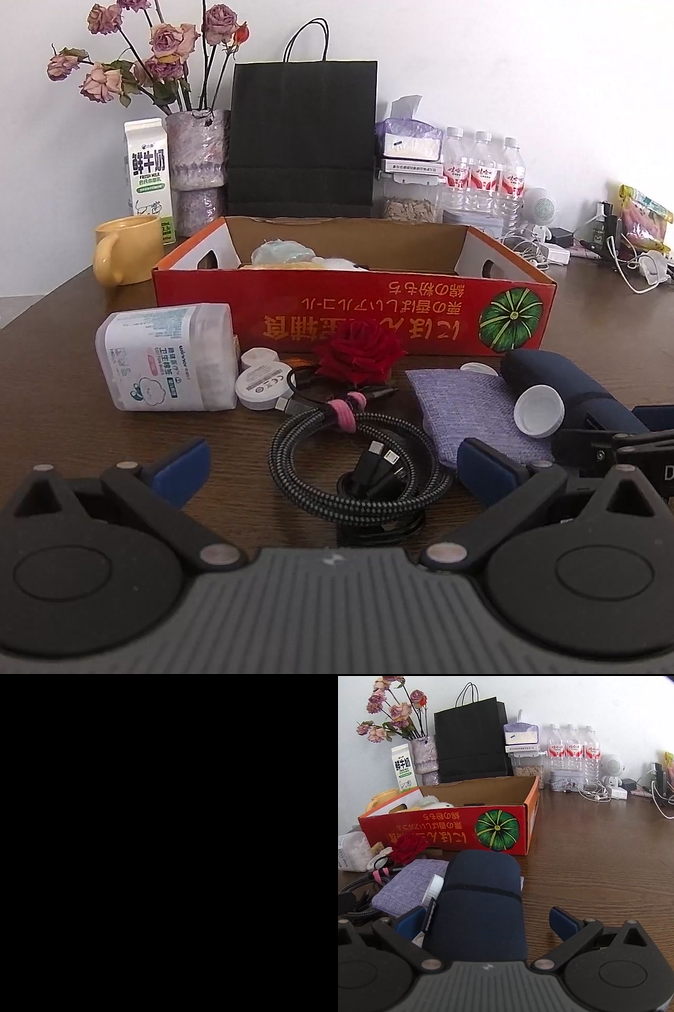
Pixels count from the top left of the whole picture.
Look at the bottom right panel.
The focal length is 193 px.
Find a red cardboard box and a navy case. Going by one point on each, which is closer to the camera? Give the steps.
Red cardboard box: pixel (447, 831), depth ≈ 26.7 cm
Navy case: pixel (481, 898), depth ≈ 14.3 cm
Comparison: 14.3 < 26.7
Answer: navy case
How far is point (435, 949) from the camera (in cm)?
10.7
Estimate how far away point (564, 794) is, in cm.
50.0
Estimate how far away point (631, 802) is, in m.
0.425
